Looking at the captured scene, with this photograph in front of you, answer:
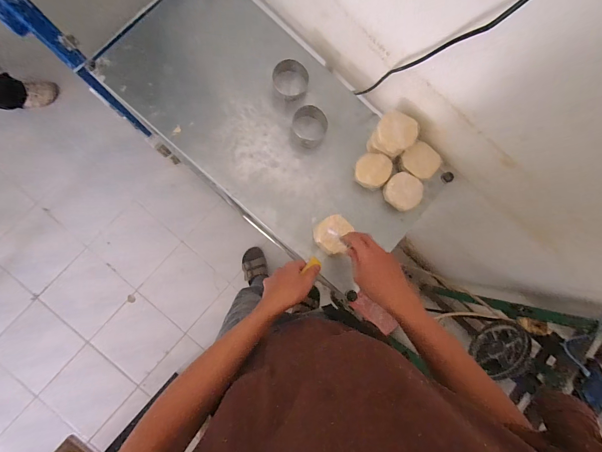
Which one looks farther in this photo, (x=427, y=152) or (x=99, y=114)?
(x=99, y=114)

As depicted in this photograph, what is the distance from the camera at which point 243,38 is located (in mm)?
713

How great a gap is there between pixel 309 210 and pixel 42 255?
1293mm

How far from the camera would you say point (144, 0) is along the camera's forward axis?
731mm

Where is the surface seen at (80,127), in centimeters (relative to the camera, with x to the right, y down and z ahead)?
(-106.2, -47.4, 143.2)

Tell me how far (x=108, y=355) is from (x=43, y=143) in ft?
3.431

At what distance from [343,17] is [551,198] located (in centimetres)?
54.7

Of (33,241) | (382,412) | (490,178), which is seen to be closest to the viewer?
(382,412)

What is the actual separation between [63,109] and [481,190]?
1.765 meters

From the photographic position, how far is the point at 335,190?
0.698m

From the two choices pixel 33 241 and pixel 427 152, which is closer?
pixel 427 152

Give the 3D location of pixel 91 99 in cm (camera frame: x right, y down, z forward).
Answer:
(-99.0, -59.6, 140.8)

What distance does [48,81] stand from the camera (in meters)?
1.346

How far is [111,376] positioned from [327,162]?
1.360m

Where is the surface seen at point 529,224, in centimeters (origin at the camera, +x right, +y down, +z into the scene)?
(52.3, -0.3, 68.2)

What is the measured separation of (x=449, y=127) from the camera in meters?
0.605

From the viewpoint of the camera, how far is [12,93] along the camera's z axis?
1.310 meters

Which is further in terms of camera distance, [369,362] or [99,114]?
[99,114]

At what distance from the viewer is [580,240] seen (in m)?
0.607

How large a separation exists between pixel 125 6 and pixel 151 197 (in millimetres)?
857

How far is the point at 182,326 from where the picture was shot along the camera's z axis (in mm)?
1359

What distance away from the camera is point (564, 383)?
25.47 inches

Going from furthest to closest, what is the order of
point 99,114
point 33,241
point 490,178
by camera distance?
point 99,114, point 33,241, point 490,178
